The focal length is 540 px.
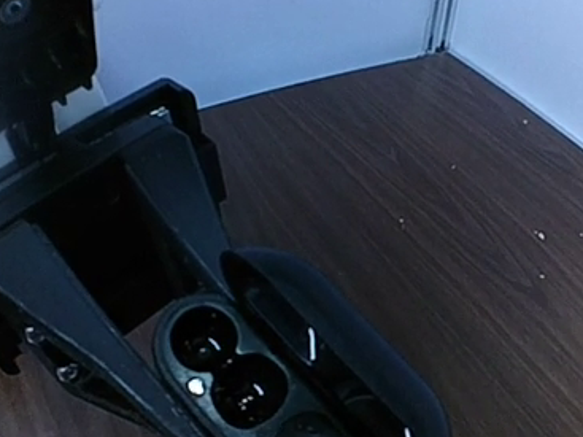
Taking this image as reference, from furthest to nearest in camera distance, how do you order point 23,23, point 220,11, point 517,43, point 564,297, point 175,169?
1. point 517,43
2. point 220,11
3. point 564,297
4. point 175,169
5. point 23,23

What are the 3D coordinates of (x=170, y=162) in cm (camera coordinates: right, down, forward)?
(-3.3, -1.5, 14.6)

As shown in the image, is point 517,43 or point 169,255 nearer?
point 169,255

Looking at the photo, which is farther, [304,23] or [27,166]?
[304,23]

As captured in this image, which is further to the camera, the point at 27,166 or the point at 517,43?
the point at 517,43

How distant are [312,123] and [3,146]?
0.504 meters

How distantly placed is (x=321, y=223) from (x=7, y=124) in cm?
40.4

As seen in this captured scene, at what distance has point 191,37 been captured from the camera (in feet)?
2.132

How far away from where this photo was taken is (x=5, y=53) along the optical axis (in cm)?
9.9

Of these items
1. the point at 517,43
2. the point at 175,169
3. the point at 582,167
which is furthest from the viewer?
the point at 517,43

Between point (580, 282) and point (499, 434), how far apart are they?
185 mm

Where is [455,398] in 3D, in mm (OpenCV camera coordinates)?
(119, 134, 371)

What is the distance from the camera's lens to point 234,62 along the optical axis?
70.4 cm

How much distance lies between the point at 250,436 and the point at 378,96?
622 millimetres

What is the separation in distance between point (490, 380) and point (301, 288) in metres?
0.327

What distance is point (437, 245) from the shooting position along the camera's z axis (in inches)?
19.12

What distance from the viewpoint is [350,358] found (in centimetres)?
10.4

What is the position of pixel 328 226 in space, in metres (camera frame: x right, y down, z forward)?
(0.034, 0.007, 0.504)

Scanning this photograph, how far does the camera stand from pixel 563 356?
39.0 centimetres

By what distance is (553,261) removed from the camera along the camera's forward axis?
0.468 metres

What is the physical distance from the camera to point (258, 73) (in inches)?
28.84

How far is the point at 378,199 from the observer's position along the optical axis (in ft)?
1.747

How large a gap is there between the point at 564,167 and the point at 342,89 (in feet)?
0.982
